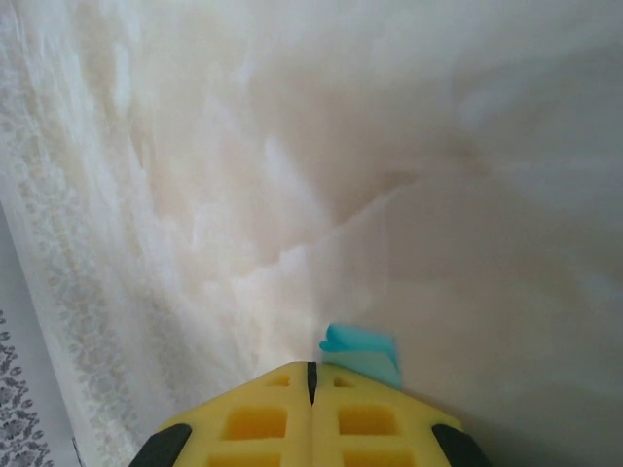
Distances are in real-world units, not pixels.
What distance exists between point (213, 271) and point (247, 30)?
7.1 cm

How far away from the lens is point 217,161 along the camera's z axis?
10.3 centimetres

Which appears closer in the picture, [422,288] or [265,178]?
[422,288]

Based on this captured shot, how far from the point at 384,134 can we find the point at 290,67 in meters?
0.026

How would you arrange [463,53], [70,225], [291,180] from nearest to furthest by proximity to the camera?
[463,53], [291,180], [70,225]

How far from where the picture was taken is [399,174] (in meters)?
0.065

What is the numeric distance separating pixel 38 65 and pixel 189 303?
169mm

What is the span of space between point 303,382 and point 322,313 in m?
0.017

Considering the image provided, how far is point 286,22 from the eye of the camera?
74mm

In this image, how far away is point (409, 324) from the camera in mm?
71

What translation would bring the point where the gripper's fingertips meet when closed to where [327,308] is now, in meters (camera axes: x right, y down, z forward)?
(0.003, -0.019, -0.007)

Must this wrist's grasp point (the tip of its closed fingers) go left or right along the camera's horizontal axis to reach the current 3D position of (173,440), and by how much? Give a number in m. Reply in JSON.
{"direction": "left", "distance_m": 0.022}

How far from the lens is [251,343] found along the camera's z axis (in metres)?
0.116

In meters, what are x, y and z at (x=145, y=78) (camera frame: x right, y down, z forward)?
(-0.053, -0.051, 0.121)

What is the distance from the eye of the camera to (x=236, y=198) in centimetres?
10.2

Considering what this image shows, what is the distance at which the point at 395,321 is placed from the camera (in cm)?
7.4

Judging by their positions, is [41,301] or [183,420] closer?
[183,420]

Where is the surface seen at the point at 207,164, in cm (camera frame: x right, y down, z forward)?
(-2.9, -2.0, 10.8)

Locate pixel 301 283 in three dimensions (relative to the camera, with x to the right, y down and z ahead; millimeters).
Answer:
(-2, 11, 91)

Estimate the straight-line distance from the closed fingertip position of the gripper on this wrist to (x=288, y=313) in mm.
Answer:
18

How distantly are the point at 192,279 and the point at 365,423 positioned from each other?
3.32 inches

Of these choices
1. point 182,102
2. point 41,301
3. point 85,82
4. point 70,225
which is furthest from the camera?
point 41,301

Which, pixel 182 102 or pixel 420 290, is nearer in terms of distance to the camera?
pixel 420 290

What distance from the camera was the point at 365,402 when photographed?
71 millimetres

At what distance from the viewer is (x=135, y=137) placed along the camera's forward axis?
138 millimetres

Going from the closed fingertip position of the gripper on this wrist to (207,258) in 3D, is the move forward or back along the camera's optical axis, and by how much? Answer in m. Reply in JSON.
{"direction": "forward", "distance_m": 0.029}

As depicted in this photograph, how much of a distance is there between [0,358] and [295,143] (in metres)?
0.697
